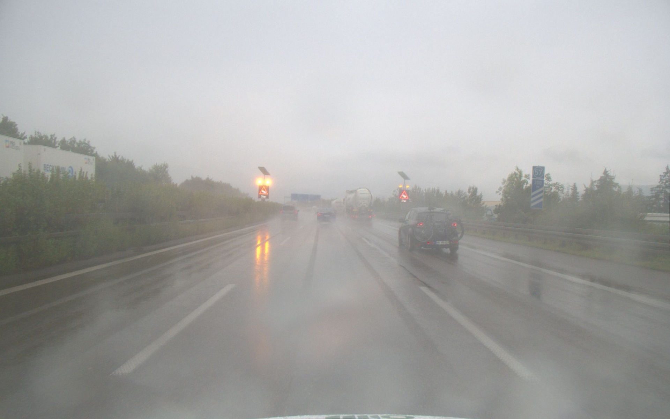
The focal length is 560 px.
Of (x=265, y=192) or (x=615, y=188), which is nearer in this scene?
(x=615, y=188)

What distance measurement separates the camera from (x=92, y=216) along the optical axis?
15.9 metres

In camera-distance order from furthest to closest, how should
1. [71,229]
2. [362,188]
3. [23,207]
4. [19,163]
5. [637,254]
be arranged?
[362,188] > [19,163] > [637,254] > [71,229] > [23,207]

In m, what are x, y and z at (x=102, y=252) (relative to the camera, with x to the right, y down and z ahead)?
(-6.70, 1.25, 15.86)

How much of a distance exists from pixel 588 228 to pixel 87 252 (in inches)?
990

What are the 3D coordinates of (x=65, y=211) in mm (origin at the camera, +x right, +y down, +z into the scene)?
(-6543, 120, 13421)

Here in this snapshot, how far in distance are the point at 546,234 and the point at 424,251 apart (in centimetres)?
1333

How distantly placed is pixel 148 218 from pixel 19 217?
8638 mm

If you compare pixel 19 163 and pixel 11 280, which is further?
pixel 19 163

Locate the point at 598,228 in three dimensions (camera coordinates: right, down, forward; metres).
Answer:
(13.23, 1.11, 28.92)

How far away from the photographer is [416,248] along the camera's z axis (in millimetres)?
19191

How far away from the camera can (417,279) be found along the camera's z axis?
18.7 metres

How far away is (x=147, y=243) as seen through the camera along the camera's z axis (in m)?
20.2

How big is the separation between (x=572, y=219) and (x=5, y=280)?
86.4 ft

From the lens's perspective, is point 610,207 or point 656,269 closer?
point 656,269

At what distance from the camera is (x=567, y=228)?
1163 inches

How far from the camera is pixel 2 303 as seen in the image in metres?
10.9

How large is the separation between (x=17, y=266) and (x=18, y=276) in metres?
0.45

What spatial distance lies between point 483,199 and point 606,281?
7.34 meters

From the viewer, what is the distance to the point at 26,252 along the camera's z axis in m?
12.0

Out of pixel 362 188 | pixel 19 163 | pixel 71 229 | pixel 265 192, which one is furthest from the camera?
pixel 265 192

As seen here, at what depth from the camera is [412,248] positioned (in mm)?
19206

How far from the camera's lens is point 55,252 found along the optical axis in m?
13.1
